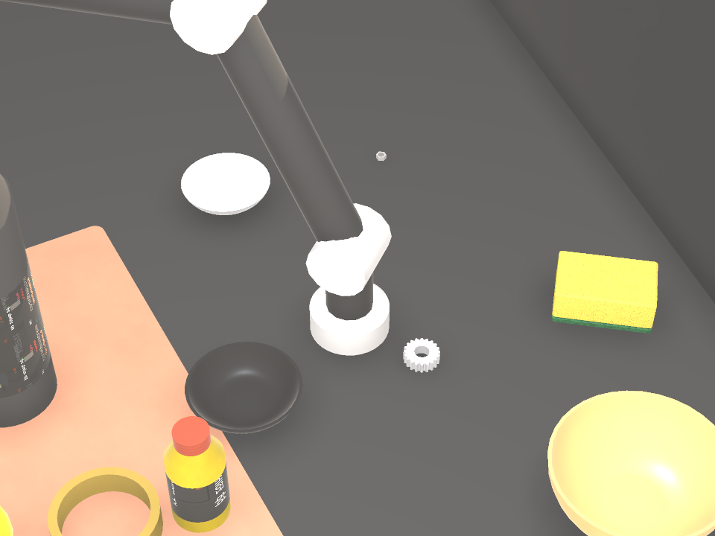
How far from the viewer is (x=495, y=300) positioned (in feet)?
4.317

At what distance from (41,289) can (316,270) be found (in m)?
0.299

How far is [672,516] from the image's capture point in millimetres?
1133

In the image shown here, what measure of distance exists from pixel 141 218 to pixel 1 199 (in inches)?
13.43

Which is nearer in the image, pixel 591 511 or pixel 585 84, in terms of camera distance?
pixel 591 511

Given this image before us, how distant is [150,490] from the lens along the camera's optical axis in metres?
1.128

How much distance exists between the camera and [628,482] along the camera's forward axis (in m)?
1.159

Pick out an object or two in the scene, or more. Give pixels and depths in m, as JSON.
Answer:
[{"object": "sponge", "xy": [605, 292], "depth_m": 1.270}, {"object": "gear", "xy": [421, 361], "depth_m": 1.247}]

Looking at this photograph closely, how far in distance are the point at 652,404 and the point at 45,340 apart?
529 millimetres

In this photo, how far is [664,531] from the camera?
3.683 ft

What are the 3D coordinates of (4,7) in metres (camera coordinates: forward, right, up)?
(1.666, -0.433, 0.319)

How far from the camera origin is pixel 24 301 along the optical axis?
113.0cm

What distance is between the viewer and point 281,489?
1159mm

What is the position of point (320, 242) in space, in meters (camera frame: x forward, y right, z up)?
(1.190, -0.032, 0.023)

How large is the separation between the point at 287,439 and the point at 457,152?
425 mm

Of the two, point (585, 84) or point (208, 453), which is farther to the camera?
point (585, 84)

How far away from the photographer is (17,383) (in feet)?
3.849

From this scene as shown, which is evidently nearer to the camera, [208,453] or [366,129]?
[208,453]
